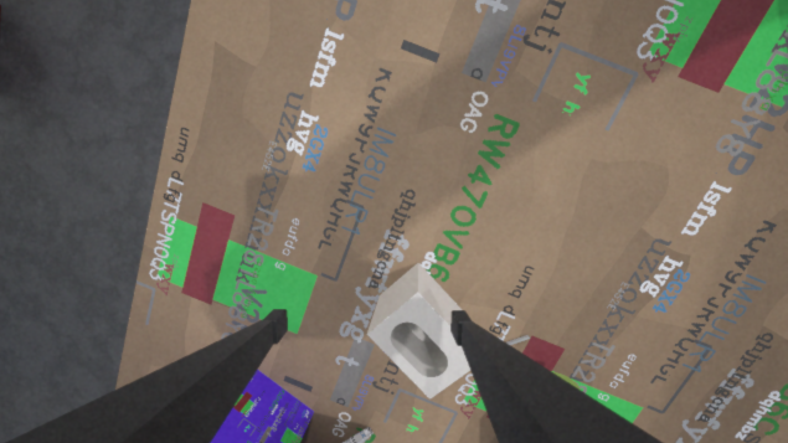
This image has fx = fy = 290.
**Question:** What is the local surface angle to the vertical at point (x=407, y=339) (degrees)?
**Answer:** 0

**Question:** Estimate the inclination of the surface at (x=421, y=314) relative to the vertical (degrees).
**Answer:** 90

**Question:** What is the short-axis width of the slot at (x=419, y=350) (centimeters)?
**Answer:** 2.2

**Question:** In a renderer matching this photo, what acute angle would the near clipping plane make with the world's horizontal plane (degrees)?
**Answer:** 9

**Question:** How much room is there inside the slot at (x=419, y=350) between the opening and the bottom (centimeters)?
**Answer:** 4.2

